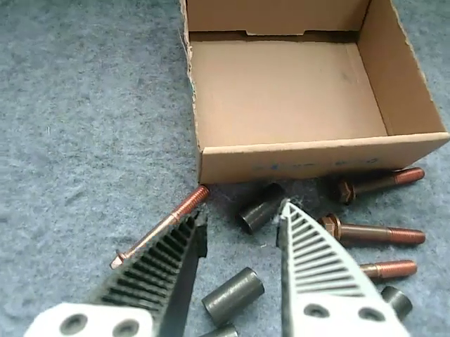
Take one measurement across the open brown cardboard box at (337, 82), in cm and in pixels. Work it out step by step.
Physical size: about 16.1 cm
Edge pixels: (193, 92), (424, 77)
Size in pixels = sqrt((424 - 193)^2 + (92 - 77)^2) = 231 px
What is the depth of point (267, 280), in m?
0.198
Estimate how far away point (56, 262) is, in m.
0.190
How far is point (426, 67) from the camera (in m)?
0.281
